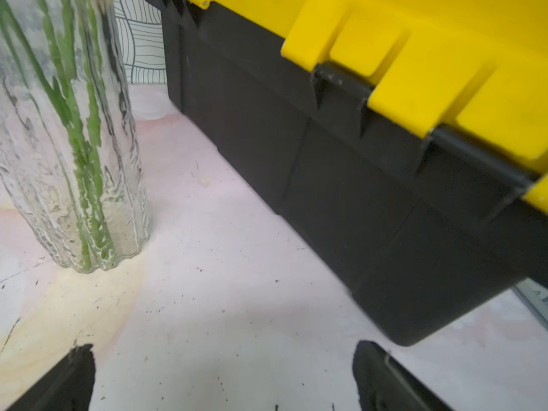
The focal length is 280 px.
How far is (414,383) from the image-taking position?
3.31 inches

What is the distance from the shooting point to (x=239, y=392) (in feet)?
0.517

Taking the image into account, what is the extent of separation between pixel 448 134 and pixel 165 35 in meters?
0.275

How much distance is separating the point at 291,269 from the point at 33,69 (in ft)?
0.614

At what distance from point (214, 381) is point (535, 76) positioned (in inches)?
6.96

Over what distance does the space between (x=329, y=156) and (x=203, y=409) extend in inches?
5.72

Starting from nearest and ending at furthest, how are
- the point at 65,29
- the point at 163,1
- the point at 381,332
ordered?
the point at 65,29, the point at 381,332, the point at 163,1

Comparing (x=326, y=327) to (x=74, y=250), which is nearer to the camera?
(x=74, y=250)

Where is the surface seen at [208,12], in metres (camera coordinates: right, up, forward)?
(-0.046, 0.124, 0.185)

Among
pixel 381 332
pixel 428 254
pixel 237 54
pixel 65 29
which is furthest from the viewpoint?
pixel 381 332

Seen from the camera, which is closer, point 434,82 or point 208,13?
point 434,82

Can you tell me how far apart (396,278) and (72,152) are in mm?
178

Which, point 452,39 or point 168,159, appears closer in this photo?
point 452,39

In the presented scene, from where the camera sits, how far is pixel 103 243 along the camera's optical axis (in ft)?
0.533

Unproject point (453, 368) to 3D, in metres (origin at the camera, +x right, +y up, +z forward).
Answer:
(0.105, -0.092, 0.199)

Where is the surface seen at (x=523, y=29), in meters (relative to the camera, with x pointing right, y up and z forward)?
(0.072, 0.049, 0.098)

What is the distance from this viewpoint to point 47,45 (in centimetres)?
8.8

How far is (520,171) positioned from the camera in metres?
0.097

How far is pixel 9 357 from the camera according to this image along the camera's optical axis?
5.29 inches

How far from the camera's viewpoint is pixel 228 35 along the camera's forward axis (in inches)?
6.96

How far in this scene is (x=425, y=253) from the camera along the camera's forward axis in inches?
5.82

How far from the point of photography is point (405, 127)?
4.51 inches
